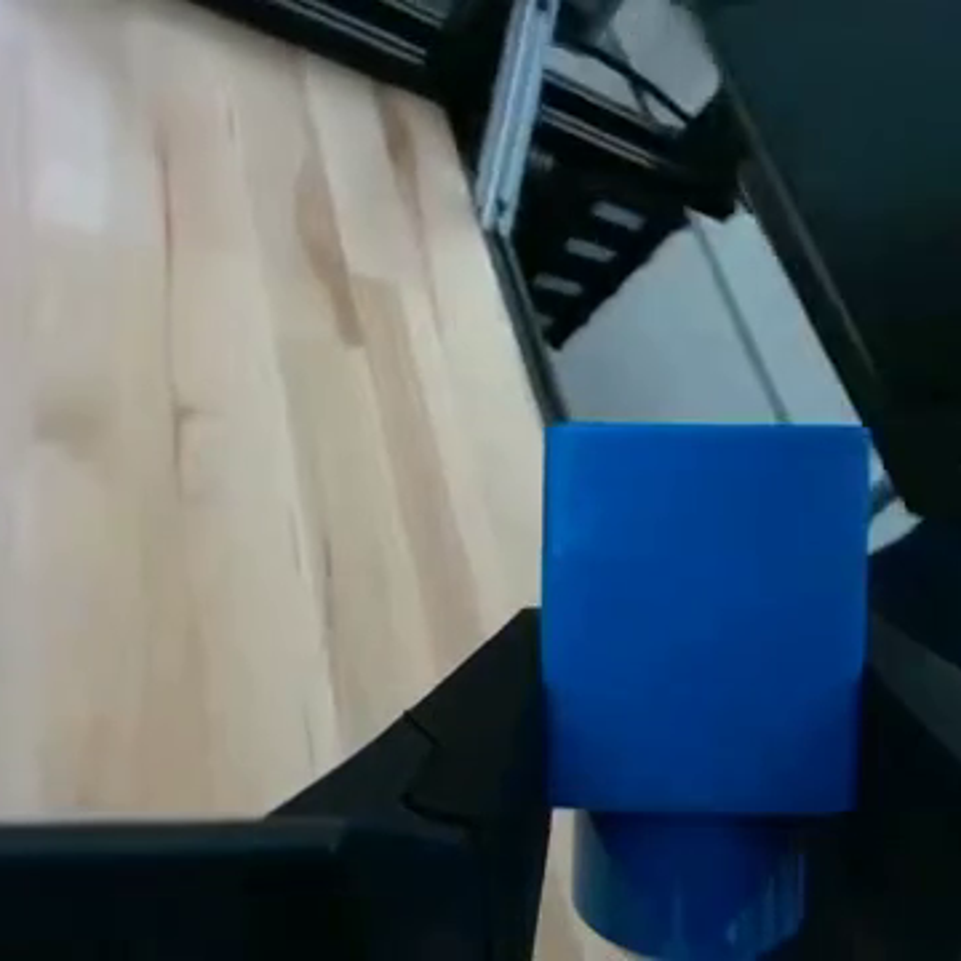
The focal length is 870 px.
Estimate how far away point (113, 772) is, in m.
0.25
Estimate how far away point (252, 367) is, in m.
0.36
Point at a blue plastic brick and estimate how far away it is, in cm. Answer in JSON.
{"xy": [706, 519], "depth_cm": 8.2}
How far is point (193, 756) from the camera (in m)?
0.27
